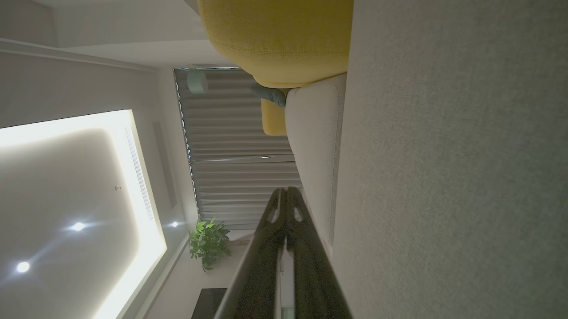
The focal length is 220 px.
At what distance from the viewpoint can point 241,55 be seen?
50.8 centimetres

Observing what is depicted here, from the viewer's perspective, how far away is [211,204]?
425.9 cm

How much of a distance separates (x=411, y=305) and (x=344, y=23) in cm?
50.6

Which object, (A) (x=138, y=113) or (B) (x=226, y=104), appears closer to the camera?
(A) (x=138, y=113)

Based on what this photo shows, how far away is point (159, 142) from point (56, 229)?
2019mm

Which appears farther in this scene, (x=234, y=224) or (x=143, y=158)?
(x=234, y=224)

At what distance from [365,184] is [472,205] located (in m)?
0.144

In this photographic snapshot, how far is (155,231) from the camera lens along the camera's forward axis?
10.709 ft

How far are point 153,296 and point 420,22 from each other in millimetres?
3823

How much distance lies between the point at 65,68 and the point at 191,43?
51.42 inches

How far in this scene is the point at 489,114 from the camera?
0.387 feet

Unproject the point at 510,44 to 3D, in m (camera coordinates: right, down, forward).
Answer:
(0.115, -0.068, 0.104)

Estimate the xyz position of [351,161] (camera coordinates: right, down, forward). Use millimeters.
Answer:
(101, -23, 331)

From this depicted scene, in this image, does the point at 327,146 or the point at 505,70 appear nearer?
the point at 505,70

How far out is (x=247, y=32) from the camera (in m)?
0.458

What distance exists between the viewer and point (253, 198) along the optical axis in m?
4.245

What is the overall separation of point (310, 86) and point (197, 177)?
3.544m

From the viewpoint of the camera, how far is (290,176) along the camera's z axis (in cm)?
410.4

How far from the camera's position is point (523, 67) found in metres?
0.099

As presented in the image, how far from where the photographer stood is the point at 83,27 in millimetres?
1546

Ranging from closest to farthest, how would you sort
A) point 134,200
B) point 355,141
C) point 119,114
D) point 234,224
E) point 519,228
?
point 519,228, point 355,141, point 119,114, point 134,200, point 234,224

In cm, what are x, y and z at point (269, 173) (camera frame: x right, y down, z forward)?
(-27.4, -8.0, 407.7)

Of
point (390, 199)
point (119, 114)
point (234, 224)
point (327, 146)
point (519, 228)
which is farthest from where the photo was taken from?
point (234, 224)
